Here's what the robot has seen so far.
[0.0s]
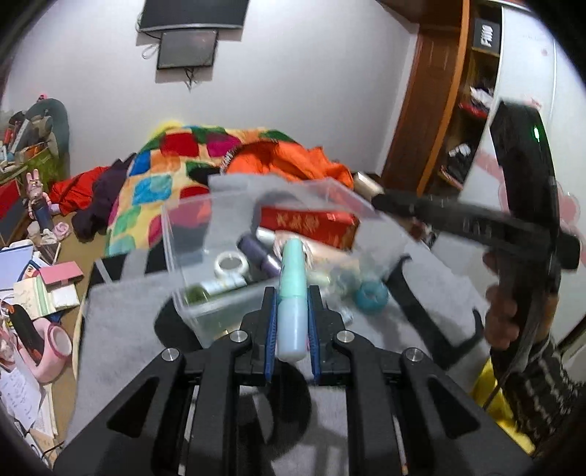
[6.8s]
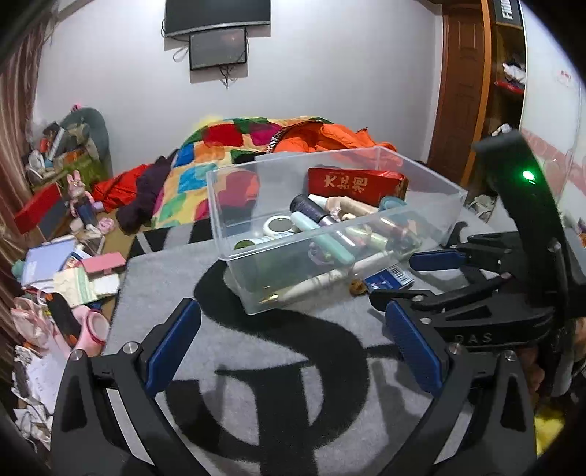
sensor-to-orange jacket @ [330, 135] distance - 20.8 inches
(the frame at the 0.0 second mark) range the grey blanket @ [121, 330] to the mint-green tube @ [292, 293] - 7.8 inches
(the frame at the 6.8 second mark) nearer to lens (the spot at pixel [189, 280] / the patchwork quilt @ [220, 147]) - the spot at pixel [189, 280]
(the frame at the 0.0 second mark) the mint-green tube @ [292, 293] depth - 4.5 inches
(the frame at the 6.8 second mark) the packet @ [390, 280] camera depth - 7.6 inches
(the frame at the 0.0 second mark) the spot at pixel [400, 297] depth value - 10.6 inches
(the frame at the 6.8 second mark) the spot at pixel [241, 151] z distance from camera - 29.3 inches
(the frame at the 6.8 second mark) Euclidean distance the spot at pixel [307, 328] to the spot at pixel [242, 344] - 2.0 inches
